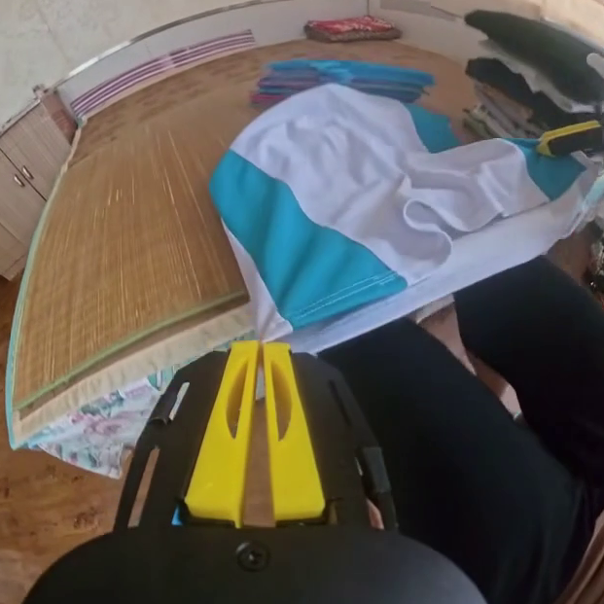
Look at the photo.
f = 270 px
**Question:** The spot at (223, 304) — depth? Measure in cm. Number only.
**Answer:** 35.0

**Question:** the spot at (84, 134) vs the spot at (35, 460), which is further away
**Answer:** spot at (84, 134)

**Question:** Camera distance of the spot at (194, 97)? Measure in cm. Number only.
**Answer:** 90.1

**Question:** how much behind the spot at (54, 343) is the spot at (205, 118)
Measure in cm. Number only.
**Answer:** 38.9

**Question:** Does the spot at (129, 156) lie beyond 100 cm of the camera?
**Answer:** no

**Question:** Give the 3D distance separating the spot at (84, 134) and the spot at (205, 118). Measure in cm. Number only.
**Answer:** 94.2

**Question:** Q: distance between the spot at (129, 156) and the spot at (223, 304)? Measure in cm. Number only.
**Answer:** 70.5

